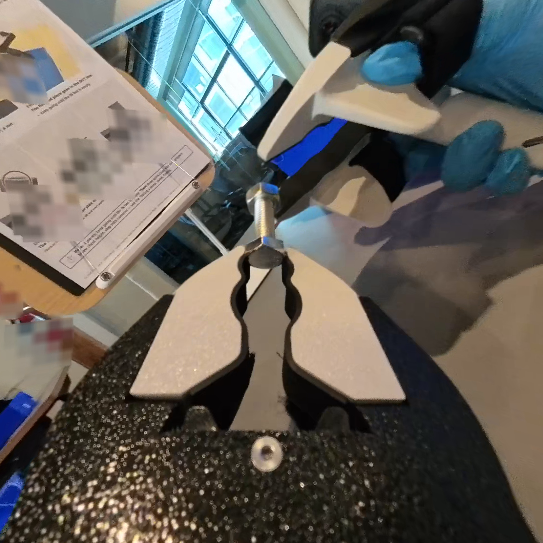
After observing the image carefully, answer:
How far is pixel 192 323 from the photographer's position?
0.08m

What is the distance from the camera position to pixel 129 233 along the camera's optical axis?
1.232ft

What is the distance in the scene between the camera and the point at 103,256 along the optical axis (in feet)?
1.17

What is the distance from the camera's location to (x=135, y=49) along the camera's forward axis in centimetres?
392.7

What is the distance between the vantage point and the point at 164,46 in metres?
3.94

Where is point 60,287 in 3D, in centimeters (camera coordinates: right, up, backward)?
(-27.0, -2.1, -33.1)

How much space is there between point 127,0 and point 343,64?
3693 mm

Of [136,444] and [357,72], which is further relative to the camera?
[357,72]

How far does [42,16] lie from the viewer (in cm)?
36.4

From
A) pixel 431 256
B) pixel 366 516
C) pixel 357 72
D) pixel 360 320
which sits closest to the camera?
pixel 366 516

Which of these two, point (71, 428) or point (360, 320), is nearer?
point (71, 428)

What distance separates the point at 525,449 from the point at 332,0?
26.5cm

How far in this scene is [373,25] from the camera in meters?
0.12

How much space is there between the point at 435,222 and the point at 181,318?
220mm

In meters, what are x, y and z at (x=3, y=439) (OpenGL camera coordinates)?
(-1.308, -0.820, -1.253)

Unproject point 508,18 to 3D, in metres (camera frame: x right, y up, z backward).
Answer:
(0.107, 0.115, -0.122)

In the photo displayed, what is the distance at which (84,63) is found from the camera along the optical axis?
379 mm

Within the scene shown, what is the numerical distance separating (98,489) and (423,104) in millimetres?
153

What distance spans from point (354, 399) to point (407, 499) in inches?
0.80

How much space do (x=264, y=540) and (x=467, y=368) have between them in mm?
137

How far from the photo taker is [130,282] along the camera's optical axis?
353.8 cm

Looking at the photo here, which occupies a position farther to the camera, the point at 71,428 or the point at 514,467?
the point at 514,467

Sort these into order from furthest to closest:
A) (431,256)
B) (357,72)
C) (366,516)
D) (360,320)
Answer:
(431,256), (357,72), (360,320), (366,516)
